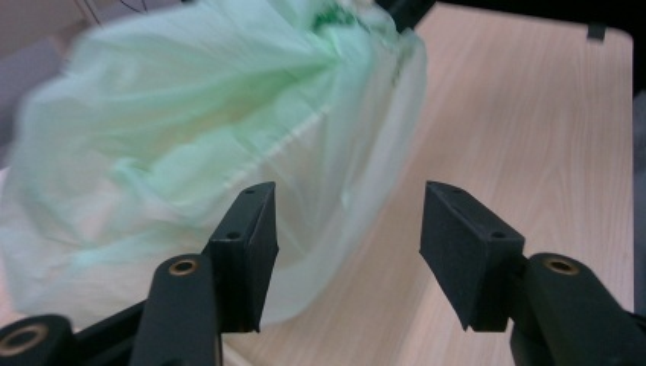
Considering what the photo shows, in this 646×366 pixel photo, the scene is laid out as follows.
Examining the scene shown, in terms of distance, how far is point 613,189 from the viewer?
301 mm

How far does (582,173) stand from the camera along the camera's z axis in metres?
0.315

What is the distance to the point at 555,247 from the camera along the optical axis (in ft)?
0.885

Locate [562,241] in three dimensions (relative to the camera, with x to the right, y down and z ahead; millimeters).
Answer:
(202, 49, 273)

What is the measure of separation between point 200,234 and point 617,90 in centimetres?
48.6

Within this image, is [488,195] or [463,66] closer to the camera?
[488,195]

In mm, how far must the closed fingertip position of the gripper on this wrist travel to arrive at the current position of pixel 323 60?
107

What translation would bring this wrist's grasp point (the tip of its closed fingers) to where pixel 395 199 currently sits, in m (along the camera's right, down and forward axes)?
(0.059, 0.008, 0.199)

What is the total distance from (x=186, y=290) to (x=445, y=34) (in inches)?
21.11

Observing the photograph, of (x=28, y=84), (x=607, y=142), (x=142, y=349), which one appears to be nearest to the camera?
(x=142, y=349)

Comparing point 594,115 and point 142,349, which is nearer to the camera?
point 142,349

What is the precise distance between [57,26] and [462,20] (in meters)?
1.524

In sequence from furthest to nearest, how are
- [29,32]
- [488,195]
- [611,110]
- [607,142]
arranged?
[29,32], [611,110], [607,142], [488,195]

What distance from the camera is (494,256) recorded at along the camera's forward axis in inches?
2.74

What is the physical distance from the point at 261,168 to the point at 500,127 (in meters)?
0.306

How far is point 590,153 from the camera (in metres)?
0.329

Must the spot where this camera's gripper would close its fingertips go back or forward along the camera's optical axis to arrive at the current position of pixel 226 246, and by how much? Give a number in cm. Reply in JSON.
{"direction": "back", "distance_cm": 4.1}

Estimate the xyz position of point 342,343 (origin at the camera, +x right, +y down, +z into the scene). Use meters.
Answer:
(0.015, 0.115, 0.236)

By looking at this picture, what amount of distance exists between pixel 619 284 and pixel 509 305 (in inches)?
10.25

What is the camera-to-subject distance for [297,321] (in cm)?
24.7

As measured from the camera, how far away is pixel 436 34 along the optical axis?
49.2 centimetres

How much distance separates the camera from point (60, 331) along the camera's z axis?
2.14 inches

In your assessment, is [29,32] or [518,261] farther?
[29,32]

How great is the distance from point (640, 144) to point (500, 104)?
0.137 metres

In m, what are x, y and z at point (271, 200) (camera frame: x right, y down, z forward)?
(-0.015, 0.005, 0.100)

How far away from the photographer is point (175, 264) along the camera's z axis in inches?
2.71

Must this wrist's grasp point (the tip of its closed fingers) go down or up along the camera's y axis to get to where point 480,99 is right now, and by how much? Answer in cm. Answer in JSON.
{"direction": "up", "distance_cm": 10.5}
